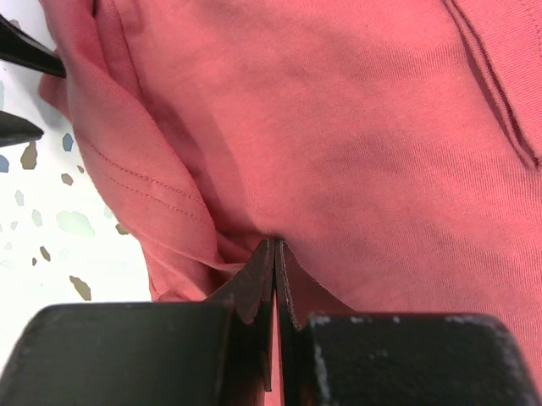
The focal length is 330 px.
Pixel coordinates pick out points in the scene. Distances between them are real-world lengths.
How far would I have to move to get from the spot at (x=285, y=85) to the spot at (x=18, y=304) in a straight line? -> around 22.7 centimeters
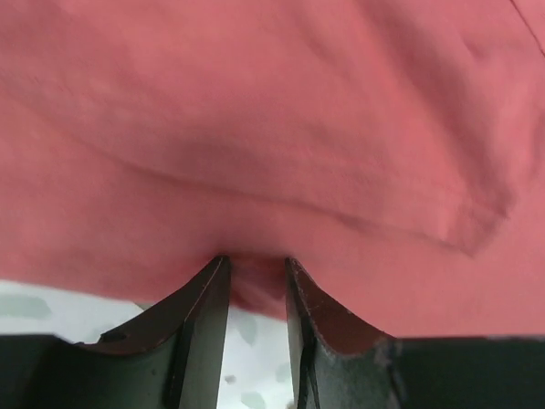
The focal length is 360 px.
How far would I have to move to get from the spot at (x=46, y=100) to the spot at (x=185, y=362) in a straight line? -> around 10.1 centimeters
